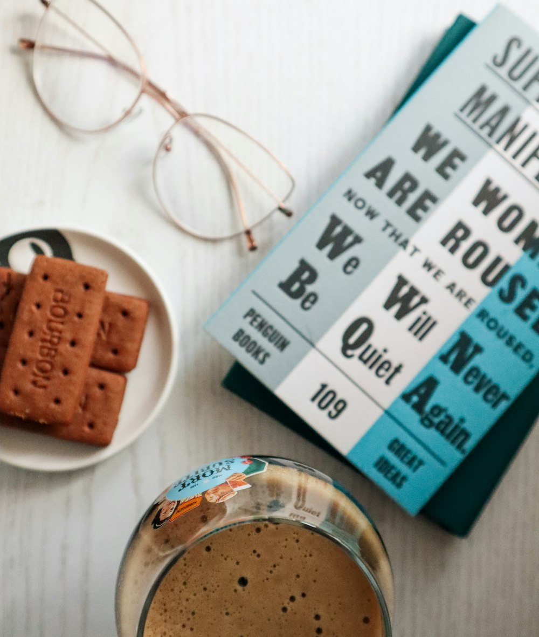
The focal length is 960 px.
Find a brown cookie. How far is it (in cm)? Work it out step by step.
Location: (119, 333)
Endpoints: (111, 369), (129, 296)
Span in the image = sqrt((129 - 111)**2 + (369 - 296)**2) = 75 px
Real span ~ 2.9 cm
Depth = focal length * real span / span in the image = 960 * 2.9 / 75 = 37.1 cm
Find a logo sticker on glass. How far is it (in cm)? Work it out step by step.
Location: (207, 486)
Endpoints: (151, 523), (264, 460)
Span in the image = sqrt((264 - 151)**2 + (523 - 460)**2) = 129 px
Real span ~ 4.4 cm
Depth = focal length * real span / span in the image = 960 * 4.4 / 129 = 32.7 cm
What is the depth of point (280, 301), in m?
0.370
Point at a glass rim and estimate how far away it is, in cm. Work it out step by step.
Location: (177, 218)
Endpoints: (153, 163), (287, 200)
Span in the image = sqrt((287 - 153)**2 + (200 - 163)**2) = 139 px
Real span ~ 5.6 cm
Depth = focal length * real span / span in the image = 960 * 5.6 / 139 = 38.7 cm
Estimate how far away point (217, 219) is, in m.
0.392
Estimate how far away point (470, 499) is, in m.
0.377
